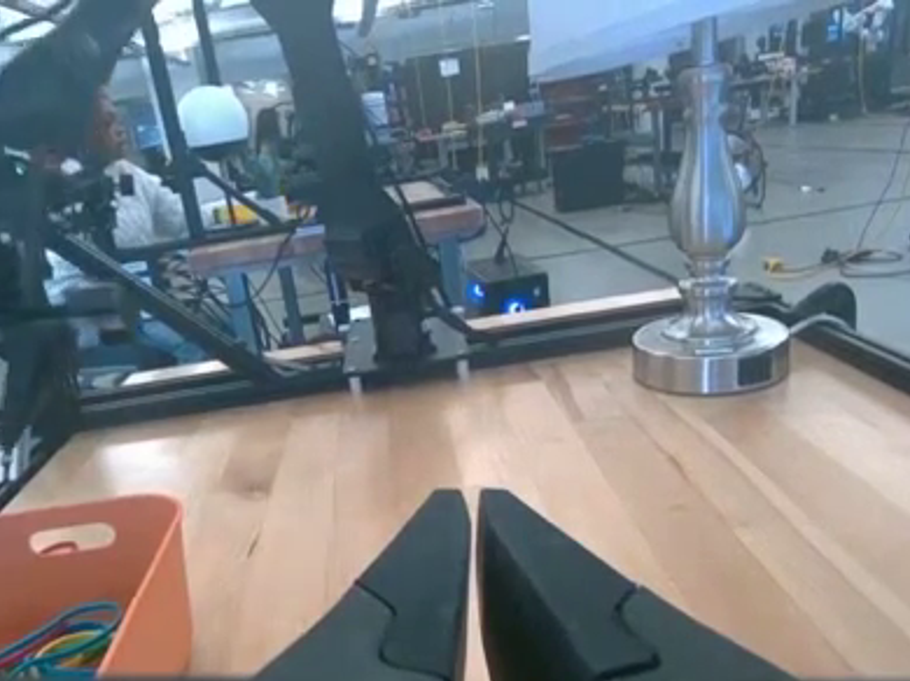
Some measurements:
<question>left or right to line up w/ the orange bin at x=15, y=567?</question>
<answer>left</answer>
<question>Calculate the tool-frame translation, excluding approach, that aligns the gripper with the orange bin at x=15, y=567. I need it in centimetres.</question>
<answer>left: 21.6 centimetres, down: 16.3 centimetres</answer>
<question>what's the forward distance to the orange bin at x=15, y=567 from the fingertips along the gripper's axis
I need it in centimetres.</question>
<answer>about 25.6 centimetres</answer>
